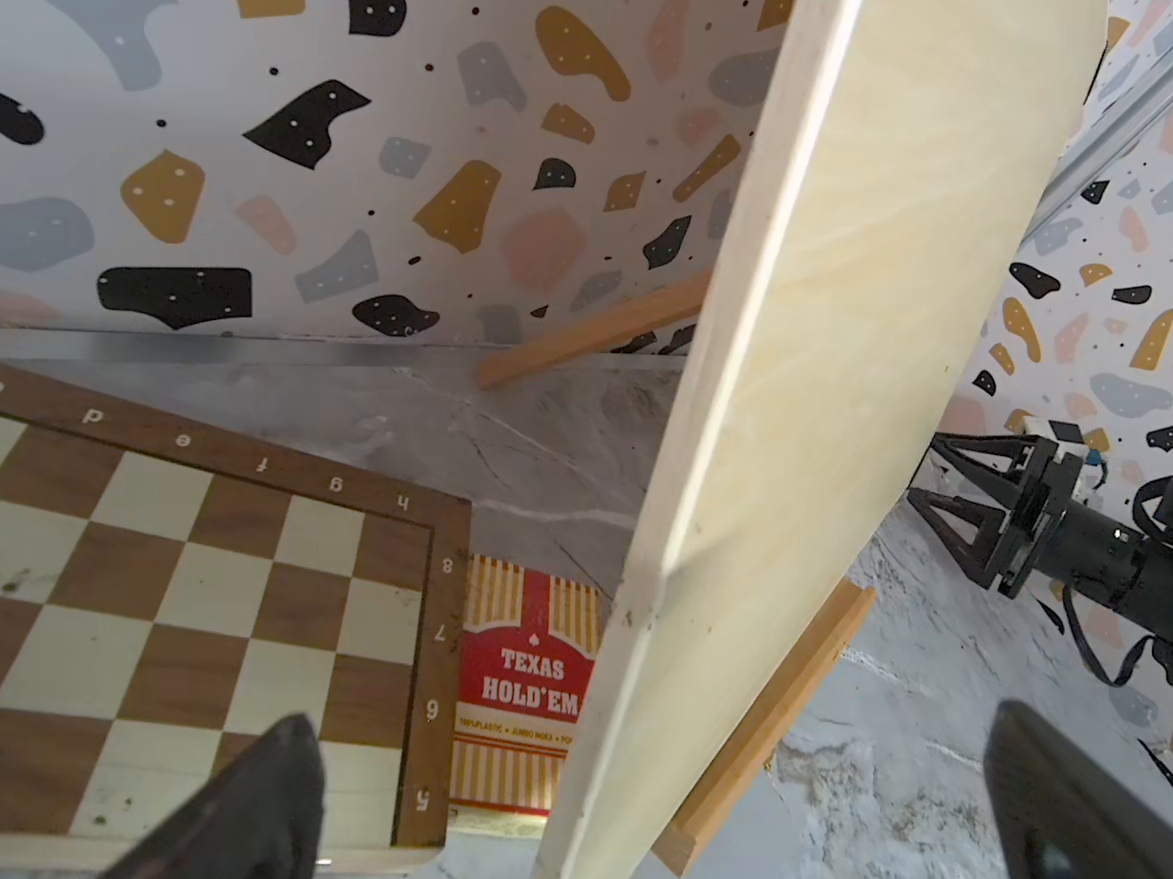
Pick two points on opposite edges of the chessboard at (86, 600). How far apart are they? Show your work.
Physical size ≈ 13.0 cm
Edge pixels: (82, 867), (90, 391)
Apparent size = √((90 − 82)² + (867 − 391)²) = 476 px
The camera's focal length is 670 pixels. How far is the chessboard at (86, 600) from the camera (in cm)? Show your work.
Depth = focal length × physical size / apparent size = 670 × 13.0 / 476 = 18.3 cm
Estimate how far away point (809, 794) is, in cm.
33.1
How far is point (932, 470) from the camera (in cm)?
59.0
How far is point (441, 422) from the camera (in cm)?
34.3
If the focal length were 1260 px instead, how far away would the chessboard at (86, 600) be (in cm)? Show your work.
Depth = focal length × physical size / apparent size = 1260 × 13.0 / 476 = 34.4 cm
